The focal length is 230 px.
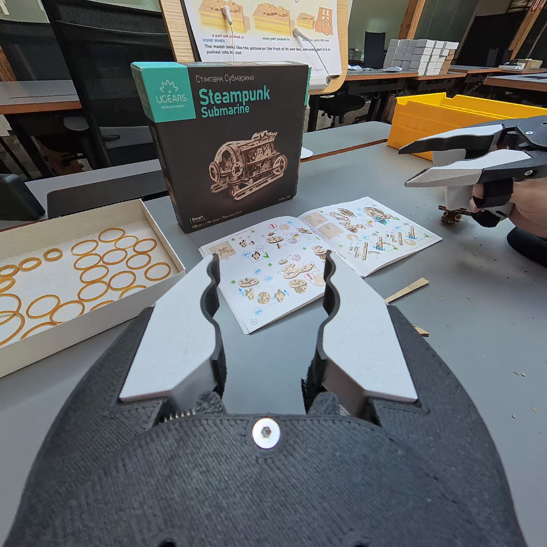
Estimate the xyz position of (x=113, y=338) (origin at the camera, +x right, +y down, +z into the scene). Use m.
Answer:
(-0.142, 0.058, 0.204)

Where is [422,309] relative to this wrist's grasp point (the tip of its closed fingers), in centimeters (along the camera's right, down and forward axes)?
(15.5, 5.1, 8.5)

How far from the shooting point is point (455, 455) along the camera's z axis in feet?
0.163

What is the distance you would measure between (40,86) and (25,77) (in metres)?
0.345

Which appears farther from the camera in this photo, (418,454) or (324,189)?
(324,189)

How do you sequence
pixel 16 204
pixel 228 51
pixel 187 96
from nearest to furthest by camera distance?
pixel 187 96, pixel 16 204, pixel 228 51

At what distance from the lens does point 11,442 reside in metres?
0.150

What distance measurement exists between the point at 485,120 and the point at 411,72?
2991mm

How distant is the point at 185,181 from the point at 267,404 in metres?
0.248

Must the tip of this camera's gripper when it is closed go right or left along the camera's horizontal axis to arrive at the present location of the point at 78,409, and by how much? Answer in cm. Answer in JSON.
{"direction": "left", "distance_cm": 4.9}

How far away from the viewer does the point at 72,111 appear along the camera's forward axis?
45.59 inches

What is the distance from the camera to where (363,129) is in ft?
2.383

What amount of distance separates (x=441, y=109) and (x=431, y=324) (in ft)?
1.665

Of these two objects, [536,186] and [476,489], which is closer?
[476,489]

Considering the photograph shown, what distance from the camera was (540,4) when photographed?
181.38 inches

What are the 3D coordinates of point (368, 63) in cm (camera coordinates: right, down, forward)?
(134.5, -297.6, 325.9)

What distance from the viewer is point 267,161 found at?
1.040ft

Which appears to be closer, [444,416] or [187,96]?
[444,416]

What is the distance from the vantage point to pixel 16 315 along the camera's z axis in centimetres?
21.5

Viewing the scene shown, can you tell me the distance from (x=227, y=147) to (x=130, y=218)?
170mm

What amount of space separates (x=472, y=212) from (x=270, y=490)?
0.391 metres

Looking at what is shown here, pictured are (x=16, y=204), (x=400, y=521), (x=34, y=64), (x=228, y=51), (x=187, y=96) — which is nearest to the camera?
(x=400, y=521)

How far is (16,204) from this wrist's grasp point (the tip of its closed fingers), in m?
0.382

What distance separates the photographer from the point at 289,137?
31.5 centimetres

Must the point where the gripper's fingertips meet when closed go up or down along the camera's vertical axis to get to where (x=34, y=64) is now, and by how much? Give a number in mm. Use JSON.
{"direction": "up", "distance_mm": 1338}

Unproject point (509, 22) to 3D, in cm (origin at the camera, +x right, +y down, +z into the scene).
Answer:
(504.2, -535.2, 489.7)

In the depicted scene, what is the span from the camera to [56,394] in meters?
0.171
